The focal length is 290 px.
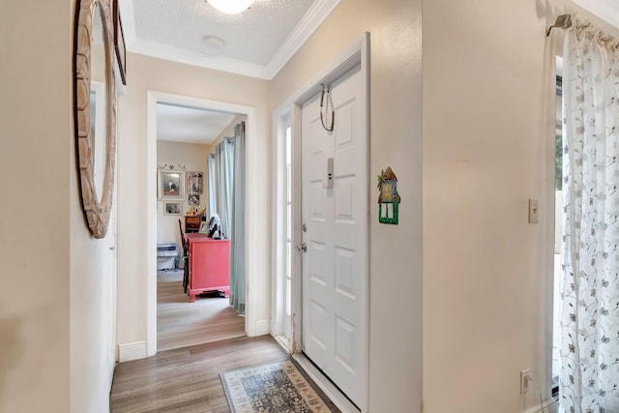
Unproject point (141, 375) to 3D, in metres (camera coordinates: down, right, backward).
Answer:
(1.23, -1.22, -2.12)

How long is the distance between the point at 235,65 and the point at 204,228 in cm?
335

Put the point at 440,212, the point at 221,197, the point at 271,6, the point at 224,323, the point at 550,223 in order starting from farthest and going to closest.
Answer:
the point at 221,197 → the point at 224,323 → the point at 271,6 → the point at 550,223 → the point at 440,212

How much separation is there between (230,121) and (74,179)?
13.4 ft

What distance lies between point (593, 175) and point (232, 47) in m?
2.66

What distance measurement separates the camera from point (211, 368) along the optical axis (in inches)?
86.7

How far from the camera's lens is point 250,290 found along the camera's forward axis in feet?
9.16

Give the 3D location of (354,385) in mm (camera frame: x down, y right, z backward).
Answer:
(1082, 272, -1757)

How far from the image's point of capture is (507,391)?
1475 mm

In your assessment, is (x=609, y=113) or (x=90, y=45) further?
(x=609, y=113)

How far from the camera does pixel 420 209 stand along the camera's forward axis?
1.23 meters

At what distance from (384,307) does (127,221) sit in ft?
6.84

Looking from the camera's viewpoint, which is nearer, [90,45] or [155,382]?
[90,45]

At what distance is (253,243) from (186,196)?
13.5ft

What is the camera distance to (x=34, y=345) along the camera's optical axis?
0.67 m

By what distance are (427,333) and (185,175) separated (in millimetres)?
6095

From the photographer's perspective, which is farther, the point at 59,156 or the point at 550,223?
the point at 550,223

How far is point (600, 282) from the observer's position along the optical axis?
5.38 feet

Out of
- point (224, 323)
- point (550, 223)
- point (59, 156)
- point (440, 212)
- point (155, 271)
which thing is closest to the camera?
point (59, 156)

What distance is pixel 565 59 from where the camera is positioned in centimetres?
158

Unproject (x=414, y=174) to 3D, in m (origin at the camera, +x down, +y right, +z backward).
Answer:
(-0.14, 0.45, -1.26)

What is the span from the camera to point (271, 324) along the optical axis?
2.81 meters

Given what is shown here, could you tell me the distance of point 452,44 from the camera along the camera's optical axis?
4.25ft
